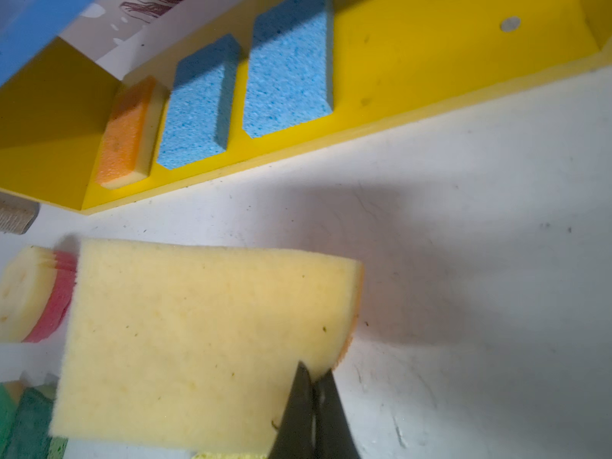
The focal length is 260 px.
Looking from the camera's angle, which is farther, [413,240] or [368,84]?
[368,84]

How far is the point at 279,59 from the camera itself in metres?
0.211

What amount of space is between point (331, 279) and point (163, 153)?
0.232m

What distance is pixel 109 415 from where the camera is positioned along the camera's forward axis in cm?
10.2

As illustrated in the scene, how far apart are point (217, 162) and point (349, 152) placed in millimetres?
122

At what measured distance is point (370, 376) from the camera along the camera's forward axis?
0.472 ft

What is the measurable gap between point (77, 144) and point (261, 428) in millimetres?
411

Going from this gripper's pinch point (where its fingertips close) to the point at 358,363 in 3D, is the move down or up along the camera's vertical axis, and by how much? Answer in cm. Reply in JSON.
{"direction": "down", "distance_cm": 2.3}

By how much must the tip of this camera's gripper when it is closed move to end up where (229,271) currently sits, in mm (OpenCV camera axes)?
(-31, -34, 4)

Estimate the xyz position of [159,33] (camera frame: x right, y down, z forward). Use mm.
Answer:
(-227, -284, 402)

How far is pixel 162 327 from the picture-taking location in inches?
4.02

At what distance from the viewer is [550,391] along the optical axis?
0.109 m

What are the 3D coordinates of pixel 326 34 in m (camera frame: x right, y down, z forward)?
(0.016, -0.139, 0.193)

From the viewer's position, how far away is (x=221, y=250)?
0.102 meters

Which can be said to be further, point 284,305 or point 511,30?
point 511,30

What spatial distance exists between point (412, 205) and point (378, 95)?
0.252ft

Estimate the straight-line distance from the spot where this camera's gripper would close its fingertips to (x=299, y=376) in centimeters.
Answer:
1.2

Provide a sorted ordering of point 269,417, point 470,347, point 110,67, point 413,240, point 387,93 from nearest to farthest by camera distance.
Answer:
1. point 269,417
2. point 470,347
3. point 413,240
4. point 387,93
5. point 110,67

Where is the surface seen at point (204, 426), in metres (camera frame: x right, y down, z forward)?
(-0.036, 0.066, 0.094)

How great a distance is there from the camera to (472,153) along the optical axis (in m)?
0.148

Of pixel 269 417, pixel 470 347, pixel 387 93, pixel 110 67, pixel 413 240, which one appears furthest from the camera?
pixel 110 67

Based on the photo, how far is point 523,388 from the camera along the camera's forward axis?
4.47 inches

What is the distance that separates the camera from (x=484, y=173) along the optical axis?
0.143m

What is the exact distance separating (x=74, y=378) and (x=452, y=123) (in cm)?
22.5

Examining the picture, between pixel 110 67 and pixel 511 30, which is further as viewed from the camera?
pixel 110 67

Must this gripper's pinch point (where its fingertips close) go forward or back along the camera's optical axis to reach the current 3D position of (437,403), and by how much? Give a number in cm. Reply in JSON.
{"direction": "forward", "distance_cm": 3.2}

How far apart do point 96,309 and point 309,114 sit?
16.3 cm
